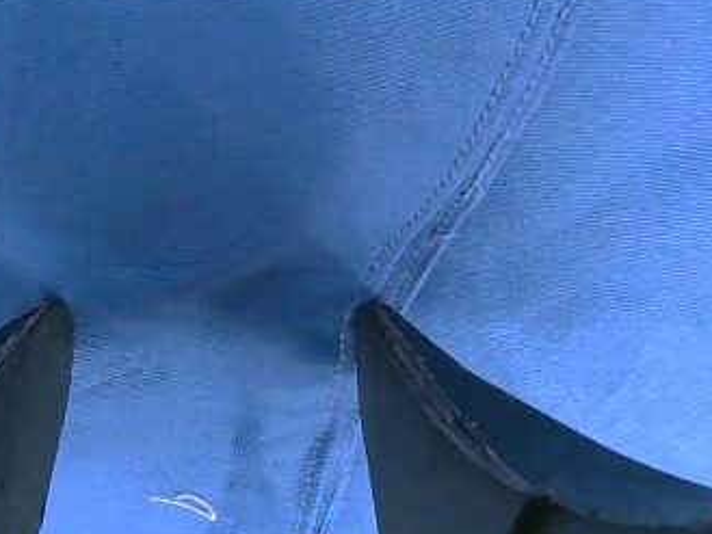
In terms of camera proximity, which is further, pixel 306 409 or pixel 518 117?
pixel 306 409

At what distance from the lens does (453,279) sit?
14.5cm

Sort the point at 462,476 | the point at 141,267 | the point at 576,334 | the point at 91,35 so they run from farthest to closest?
1. the point at 576,334
2. the point at 141,267
3. the point at 91,35
4. the point at 462,476

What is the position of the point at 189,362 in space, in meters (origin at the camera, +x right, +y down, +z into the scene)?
(-0.029, 0.017, 0.148)

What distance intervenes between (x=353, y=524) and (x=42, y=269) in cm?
8.6

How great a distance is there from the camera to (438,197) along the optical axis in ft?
0.440

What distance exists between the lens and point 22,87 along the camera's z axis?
111 millimetres

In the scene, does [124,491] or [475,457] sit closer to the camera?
[475,457]

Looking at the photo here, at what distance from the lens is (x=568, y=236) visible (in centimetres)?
14.2

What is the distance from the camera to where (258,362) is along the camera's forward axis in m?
0.149

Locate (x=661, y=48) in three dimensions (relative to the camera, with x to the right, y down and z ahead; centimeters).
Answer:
(4.2, -3.0, 12.2)

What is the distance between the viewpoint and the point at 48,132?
11.6 centimetres

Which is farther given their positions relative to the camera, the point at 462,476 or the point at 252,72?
the point at 252,72

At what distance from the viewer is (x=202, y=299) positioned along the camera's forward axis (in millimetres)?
139

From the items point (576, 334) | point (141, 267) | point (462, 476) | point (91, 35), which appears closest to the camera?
point (462, 476)

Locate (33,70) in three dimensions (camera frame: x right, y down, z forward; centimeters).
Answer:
(-4.4, -2.7, 11.0)

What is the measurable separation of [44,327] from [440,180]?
65 millimetres

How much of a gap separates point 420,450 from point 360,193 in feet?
0.154

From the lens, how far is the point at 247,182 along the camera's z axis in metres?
0.128

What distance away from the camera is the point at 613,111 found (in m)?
0.127
